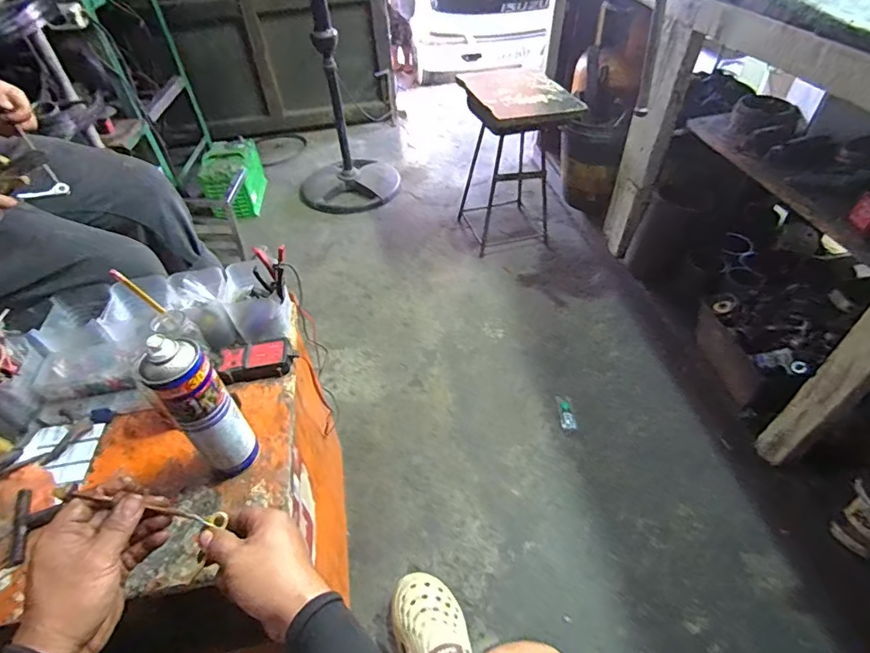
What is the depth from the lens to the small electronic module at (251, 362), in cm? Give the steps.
Edge pixels: (216, 368), (294, 356)
Actual size parallel to the image plane ≈ 12.3 cm
Apparent size = √((294 − 216)² + (368 − 356)²) = 79 px
Focal length ≈ 480 px
Distance = focal length × actual size ÷ apparent size = 480 × 12.3 ÷ 79 = 74.7 cm
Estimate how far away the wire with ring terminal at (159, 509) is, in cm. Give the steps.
Edge pixels: (54, 491), (227, 522)
Actual size parallel to the image plane ≈ 17.2 cm
Apparent size = √((227 − 54)² + (522 − 491)²) = 176 px
Distance = focal length × actual size ÷ apparent size = 480 × 17.2 ÷ 176 = 46.9 cm
